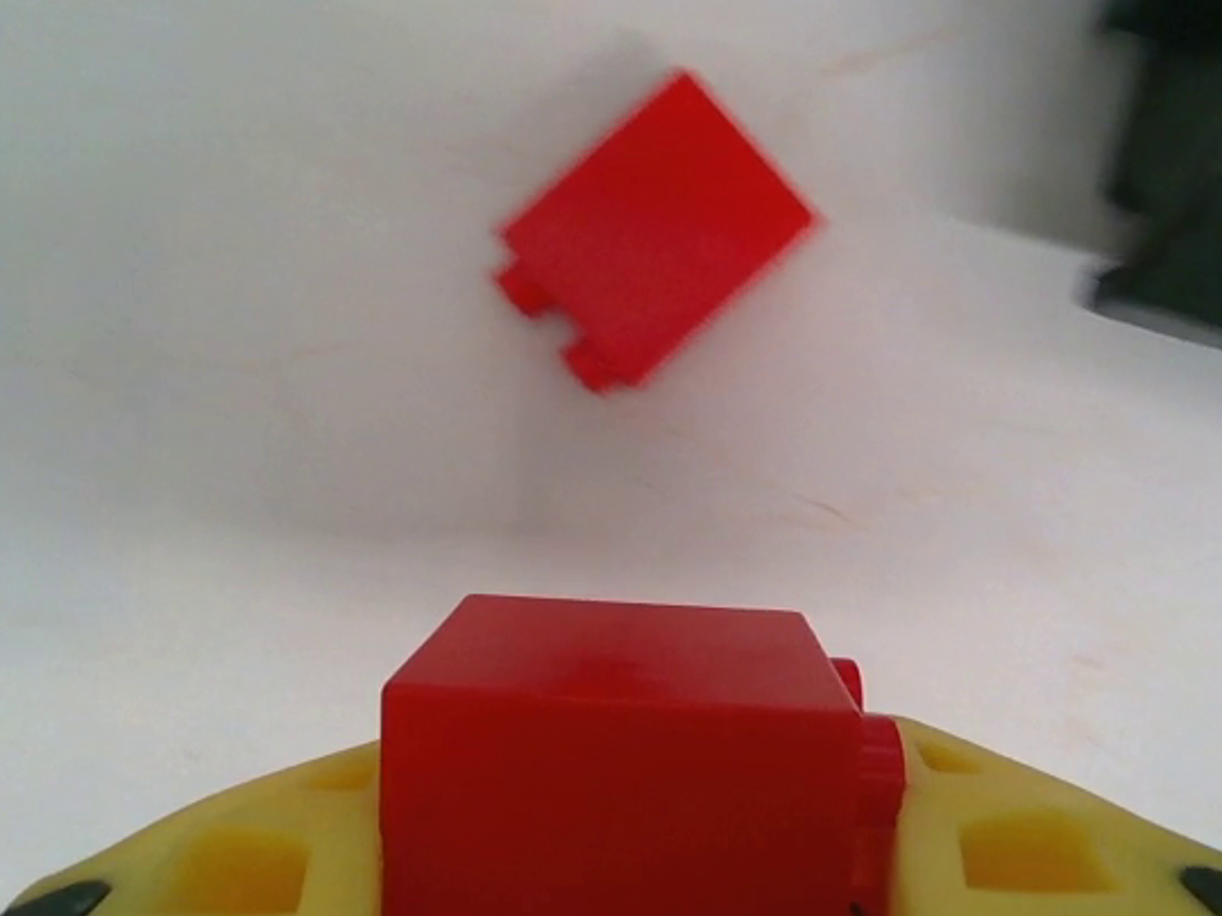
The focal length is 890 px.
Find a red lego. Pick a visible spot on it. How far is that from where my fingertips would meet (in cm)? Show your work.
Where the fingertips would meet: pixel (639, 779), depth ≈ 9.4 cm
Red lego: pixel (676, 211), depth ≈ 13.2 cm
Ahead = object depth - fingertip depth = 13.2 - 9.4 = 3.8 cm
Right of the fingertips ≈ 0.6 cm
Down from the fingertips ≈ -7.0 cm
Distance = √(ahead² + right² + down²) = √(3.8² + 0.6² + (-7.0)²) = 8.0 cm
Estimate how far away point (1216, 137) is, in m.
0.105
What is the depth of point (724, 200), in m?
0.132
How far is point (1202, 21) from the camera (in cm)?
13.1
